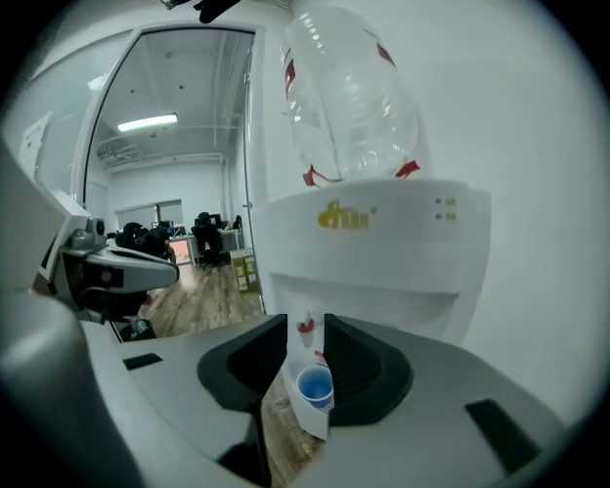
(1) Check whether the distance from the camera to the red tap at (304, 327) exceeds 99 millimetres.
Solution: yes
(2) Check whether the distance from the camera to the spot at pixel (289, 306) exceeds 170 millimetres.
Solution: yes
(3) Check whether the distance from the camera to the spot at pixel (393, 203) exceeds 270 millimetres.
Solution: no
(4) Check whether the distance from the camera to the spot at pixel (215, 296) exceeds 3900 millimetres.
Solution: no
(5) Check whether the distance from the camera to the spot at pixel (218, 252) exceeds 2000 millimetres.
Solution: yes
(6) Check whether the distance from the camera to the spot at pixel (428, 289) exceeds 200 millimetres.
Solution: no
